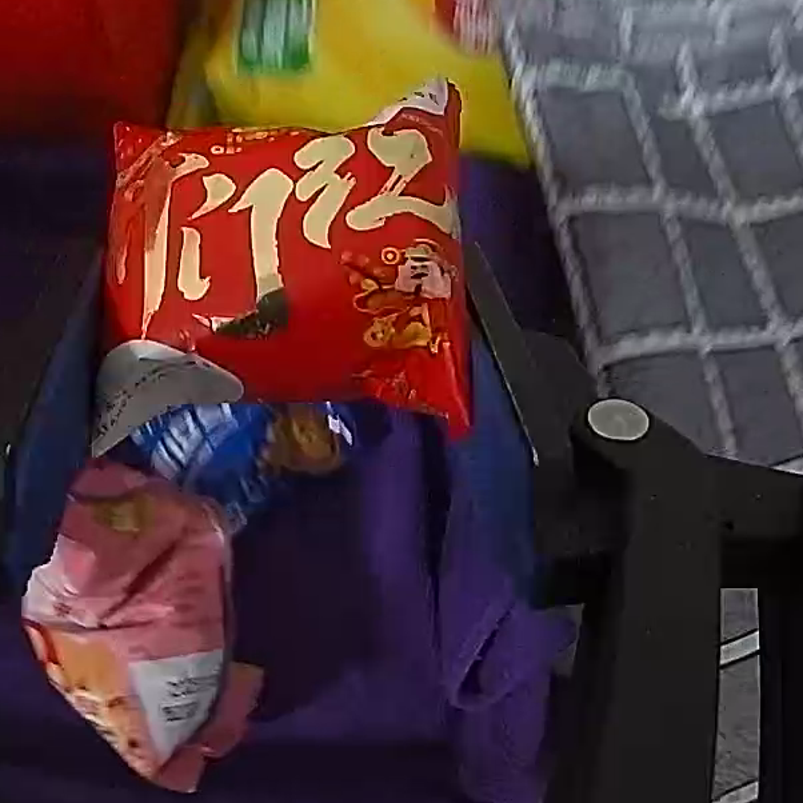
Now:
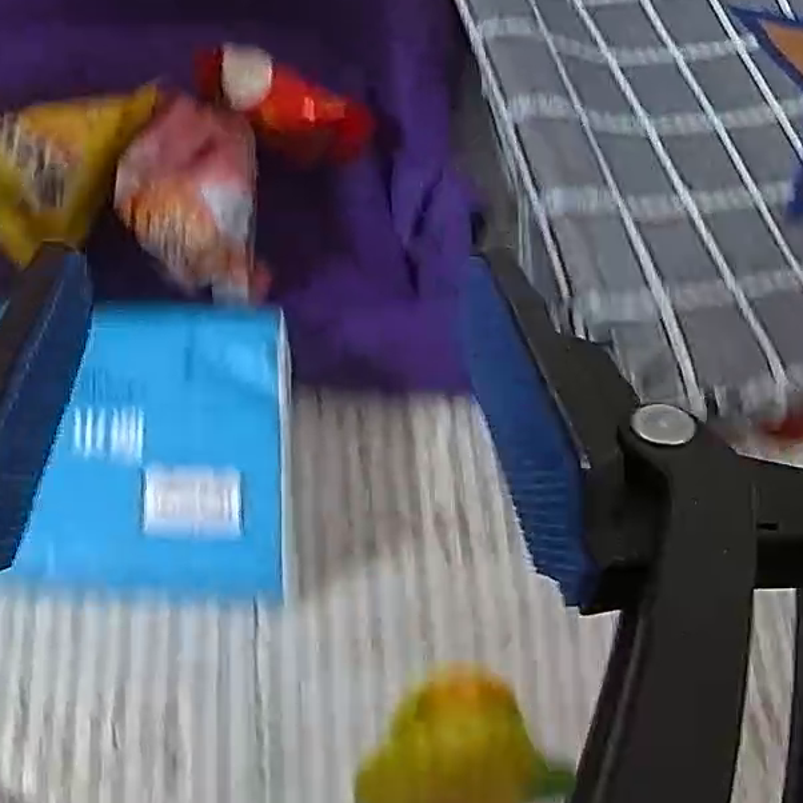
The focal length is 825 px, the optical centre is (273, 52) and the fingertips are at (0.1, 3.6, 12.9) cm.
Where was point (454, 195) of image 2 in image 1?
[530, 641]
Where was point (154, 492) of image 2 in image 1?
out of view
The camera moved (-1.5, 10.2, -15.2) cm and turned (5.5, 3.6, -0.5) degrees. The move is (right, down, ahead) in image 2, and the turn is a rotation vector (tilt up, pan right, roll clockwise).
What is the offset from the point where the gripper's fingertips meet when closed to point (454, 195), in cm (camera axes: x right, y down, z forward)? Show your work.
In image 1: (530, 641)
Lens distortion: too large to triangulate
Depth by eye ≈ 29.5 cm
Right of the camera ≈ 6.6 cm
Down from the camera ≈ 5.2 cm
From the fingertips = (right, down, depth) - fingertips = (6.6, 5.2, 29.5) - (0.1, 3.6, 12.9) = (6.5, 1.6, 16.6) cm
If I closed now, would that point be between the fingertips? no
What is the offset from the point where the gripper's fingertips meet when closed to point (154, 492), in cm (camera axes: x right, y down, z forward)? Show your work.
In image 1: out of view, so can't triangulate
Depth by eye ≈ 19.5 cm
Right of the camera ≈ -3.2 cm
Down from the camera ≈ 11.7 cm
From the fingertips = (right, down, depth) - fingertips = (-3.2, 11.7, 19.5) - (0.1, 3.6, 12.9) = (-3.3, 8.1, 6.6) cm
If I closed now, would that point be between the fingertips? no
